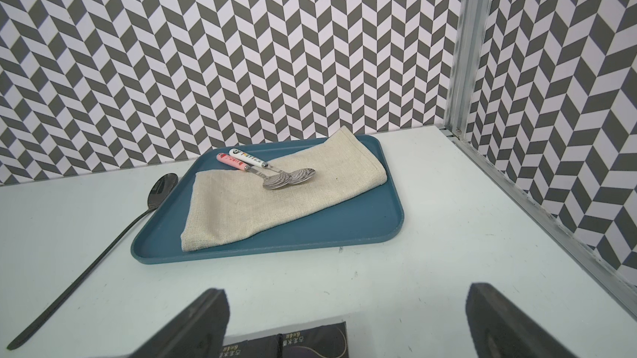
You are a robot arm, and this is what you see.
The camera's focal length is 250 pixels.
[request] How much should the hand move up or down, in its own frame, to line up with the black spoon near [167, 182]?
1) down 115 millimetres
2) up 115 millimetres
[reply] 1
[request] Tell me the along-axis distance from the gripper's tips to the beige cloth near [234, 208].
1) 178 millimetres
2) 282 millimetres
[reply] 1
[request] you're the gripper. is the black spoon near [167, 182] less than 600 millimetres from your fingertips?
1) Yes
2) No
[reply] 1
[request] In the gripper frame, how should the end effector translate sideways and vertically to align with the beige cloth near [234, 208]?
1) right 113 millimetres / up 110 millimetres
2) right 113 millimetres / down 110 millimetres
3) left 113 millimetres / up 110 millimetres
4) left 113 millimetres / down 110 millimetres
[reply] 4
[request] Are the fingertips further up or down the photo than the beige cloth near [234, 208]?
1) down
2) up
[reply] 1
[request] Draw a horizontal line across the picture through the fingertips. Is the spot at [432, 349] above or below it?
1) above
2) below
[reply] 2
